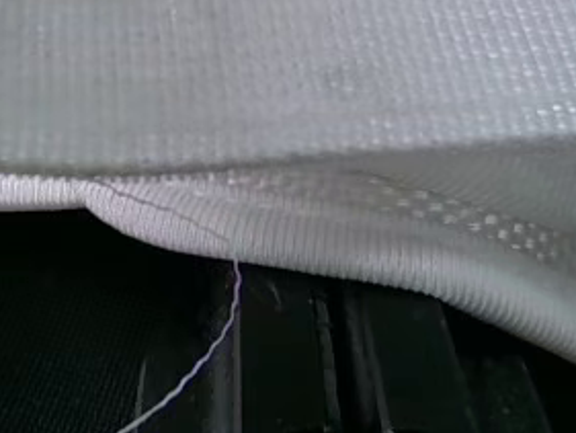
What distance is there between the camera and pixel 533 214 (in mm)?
72

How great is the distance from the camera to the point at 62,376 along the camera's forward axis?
82mm

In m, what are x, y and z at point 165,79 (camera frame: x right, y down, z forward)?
(-0.009, -0.010, 0.059)

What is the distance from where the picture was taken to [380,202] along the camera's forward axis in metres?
0.07

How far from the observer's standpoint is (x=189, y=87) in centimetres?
5.9

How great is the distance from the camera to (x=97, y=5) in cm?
5.7

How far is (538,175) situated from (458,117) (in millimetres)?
12

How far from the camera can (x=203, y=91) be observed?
0.196ft

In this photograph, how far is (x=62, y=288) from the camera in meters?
0.09

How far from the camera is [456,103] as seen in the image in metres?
0.06

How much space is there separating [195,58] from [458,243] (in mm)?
26

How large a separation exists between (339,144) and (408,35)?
0.01 m

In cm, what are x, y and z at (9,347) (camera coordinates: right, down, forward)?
(-2.9, 1.3, 8.4)

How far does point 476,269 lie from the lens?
68 millimetres

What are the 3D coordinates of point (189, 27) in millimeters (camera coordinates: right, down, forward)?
(-7, -14, 59)

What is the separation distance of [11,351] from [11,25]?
40 millimetres

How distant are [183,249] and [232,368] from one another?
13 millimetres
